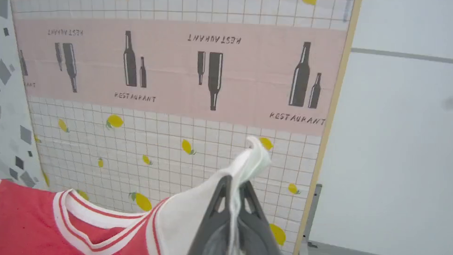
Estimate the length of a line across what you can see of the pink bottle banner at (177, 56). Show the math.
Actual span ≈ 29.3 cm
Endpoints: (171, 113), (181, 22)
Span in pixels = sqrt((181 - 171)^2 + (113 - 22)^2) = 92 px
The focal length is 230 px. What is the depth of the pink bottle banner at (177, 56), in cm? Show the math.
Distance = focal length * actual span / span in pixels = 230 * 29.3 / 92 = 73.2 cm
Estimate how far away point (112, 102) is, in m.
0.87
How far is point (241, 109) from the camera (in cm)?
76.3
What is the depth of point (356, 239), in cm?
99.3
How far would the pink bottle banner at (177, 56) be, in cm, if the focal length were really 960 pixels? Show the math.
Distance = focal length * actual span / span in pixels = 960 * 29.3 / 92 = 305.7 cm
